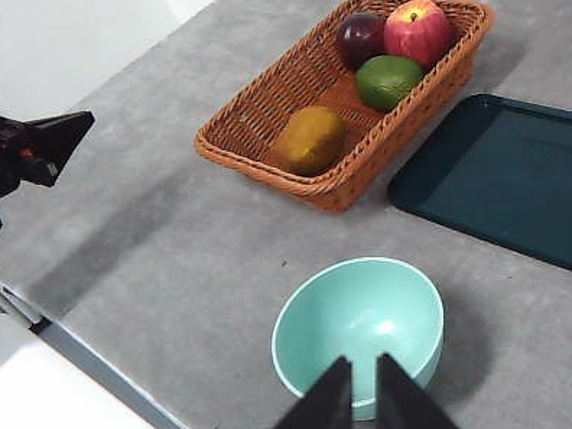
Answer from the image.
Across, is the red apple at (418, 31) bigger than 9 centimetres?
A: Yes
B: No
B

Let me know the depth of the basket.
A: 110 centimetres
B: 71 centimetres
B

Say the depth of the green fruit at (386, 78).
A: 63 centimetres
B: 29 centimetres
C: 43 centimetres
D: 93 centimetres
A

